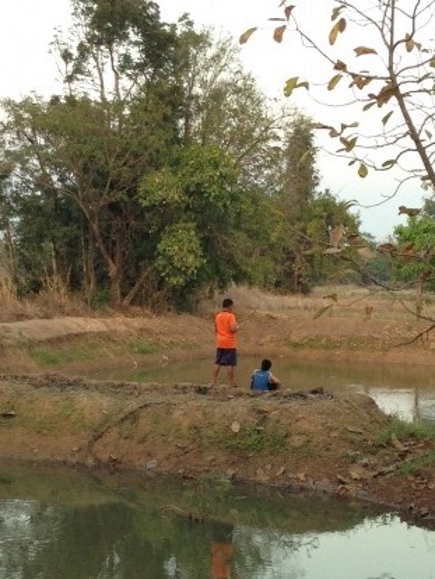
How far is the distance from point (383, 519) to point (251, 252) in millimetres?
18941

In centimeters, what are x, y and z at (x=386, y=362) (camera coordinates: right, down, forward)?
(372, 161, 2527)

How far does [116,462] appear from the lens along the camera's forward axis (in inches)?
542

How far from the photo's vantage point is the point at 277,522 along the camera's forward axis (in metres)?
11.3

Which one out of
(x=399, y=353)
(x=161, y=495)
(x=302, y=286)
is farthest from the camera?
(x=302, y=286)

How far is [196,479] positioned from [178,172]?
1610 cm

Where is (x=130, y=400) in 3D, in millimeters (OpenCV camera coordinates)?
(-1100, 1408, 14513)

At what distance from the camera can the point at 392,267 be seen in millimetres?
8000

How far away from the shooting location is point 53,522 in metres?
10.9

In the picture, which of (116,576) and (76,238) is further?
(76,238)

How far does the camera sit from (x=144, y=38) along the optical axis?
1191 inches

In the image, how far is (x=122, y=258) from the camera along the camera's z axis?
30.0 meters

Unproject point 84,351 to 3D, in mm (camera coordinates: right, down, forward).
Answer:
(-2764, 1293, 23801)

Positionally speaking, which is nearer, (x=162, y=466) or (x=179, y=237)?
(x=162, y=466)

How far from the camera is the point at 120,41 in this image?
3020cm

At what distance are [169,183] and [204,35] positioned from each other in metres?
5.42

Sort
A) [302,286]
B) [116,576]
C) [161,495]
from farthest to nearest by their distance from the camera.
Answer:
1. [302,286]
2. [161,495]
3. [116,576]

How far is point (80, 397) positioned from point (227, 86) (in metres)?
17.7

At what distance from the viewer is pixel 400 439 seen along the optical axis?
13209 mm

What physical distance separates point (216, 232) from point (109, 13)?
636cm

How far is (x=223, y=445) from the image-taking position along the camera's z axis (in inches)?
531

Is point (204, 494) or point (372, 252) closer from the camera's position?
point (372, 252)

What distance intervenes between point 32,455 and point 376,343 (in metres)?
13.8
